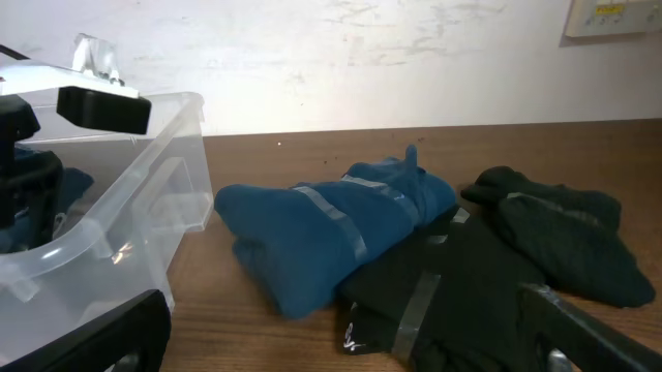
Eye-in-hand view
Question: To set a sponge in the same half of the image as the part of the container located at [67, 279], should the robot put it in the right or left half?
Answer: Left

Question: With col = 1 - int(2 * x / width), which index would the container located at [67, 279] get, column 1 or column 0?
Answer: Column 1

